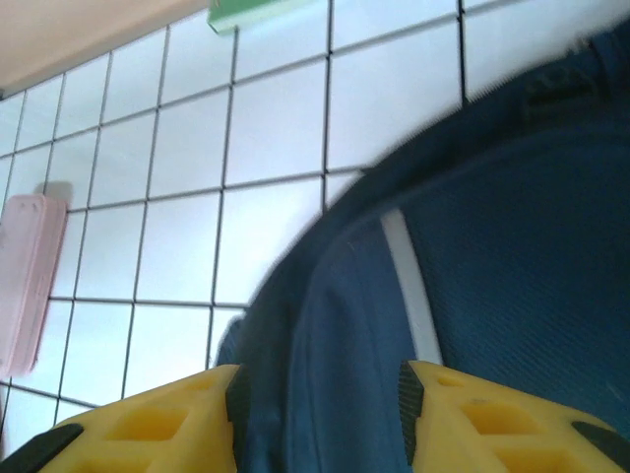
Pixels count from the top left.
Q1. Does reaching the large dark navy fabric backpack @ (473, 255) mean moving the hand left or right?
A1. right

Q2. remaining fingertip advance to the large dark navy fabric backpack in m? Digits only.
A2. 0.123

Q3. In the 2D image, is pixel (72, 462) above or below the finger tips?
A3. below

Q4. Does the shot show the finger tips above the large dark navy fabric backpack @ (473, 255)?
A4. no

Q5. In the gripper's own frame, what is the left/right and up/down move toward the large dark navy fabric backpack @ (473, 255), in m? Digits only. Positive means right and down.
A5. [0.087, 0.032]

